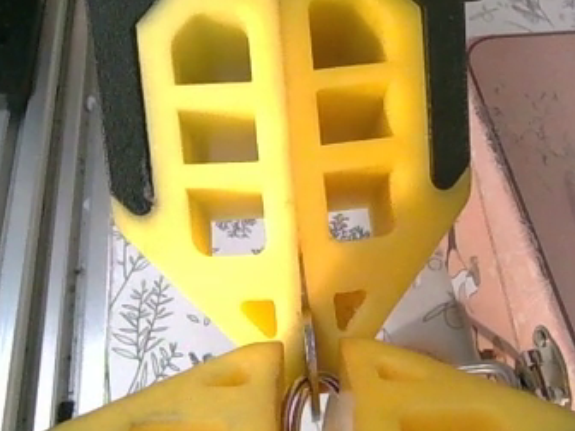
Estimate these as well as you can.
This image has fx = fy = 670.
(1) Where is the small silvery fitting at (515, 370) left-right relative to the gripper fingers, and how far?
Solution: Probably 0.063 m right.
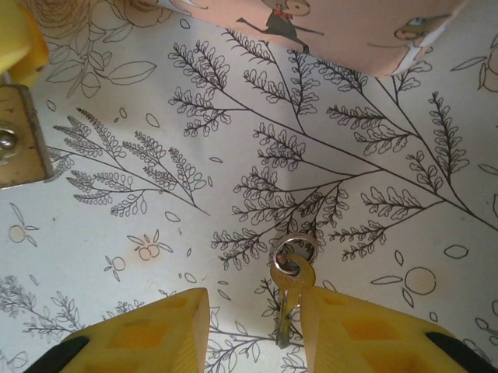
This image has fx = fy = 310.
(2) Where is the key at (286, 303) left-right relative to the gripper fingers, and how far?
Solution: Probably 0.011 m right.
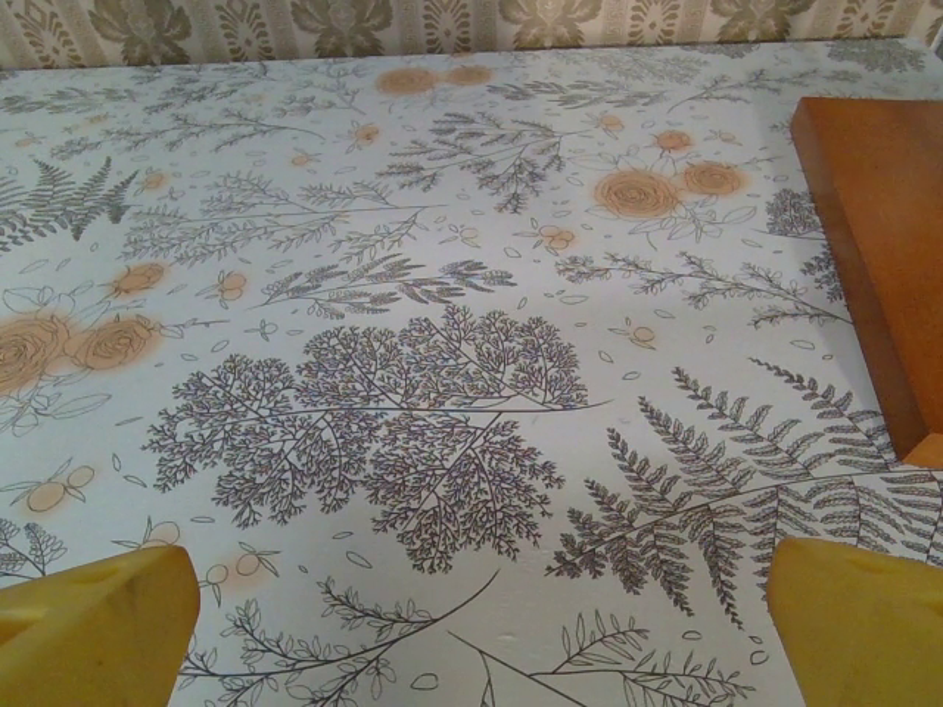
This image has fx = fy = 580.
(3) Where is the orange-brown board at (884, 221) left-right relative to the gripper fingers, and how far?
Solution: Probably 0.171 m right.
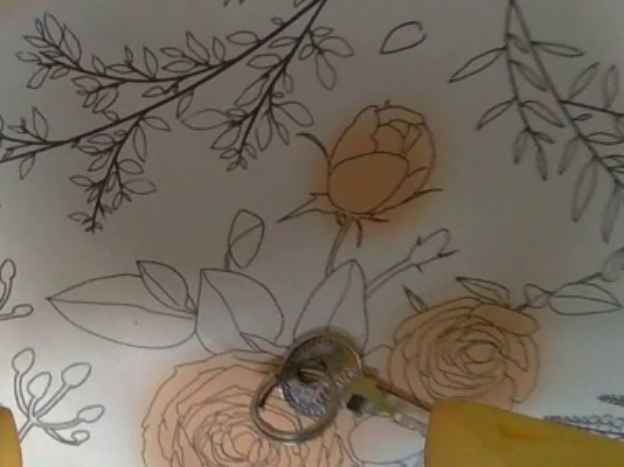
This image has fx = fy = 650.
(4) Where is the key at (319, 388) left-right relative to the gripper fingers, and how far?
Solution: Probably 0.017 m right.
